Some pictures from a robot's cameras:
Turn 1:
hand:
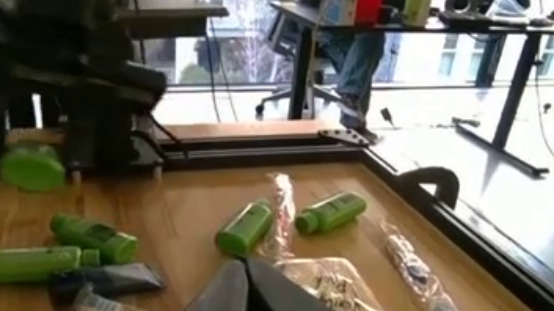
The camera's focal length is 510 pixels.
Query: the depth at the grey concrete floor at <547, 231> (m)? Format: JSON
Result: {"result_m": 2.49}
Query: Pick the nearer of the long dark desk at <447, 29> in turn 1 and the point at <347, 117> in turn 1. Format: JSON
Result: {"result": "long dark desk at <447, 29> in turn 1"}
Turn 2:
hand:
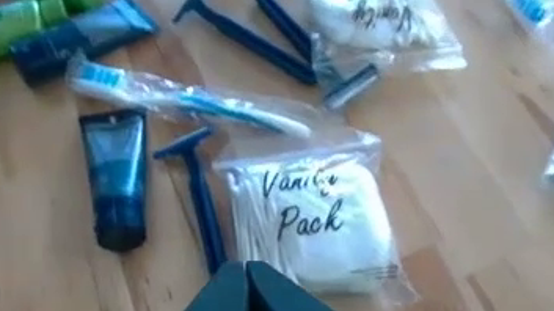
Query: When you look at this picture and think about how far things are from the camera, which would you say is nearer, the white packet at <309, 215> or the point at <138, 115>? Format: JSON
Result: {"result": "white packet at <309, 215>"}
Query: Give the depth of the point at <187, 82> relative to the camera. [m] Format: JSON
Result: {"result_m": 0.35}
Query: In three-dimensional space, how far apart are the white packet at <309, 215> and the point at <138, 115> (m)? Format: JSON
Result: {"result_m": 0.13}
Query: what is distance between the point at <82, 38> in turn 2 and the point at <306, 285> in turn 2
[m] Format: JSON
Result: {"result_m": 0.22}
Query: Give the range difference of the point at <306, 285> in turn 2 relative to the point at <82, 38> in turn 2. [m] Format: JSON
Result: {"result_m": -0.08}
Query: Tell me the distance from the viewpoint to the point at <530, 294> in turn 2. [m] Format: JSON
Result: {"result_m": 0.29}
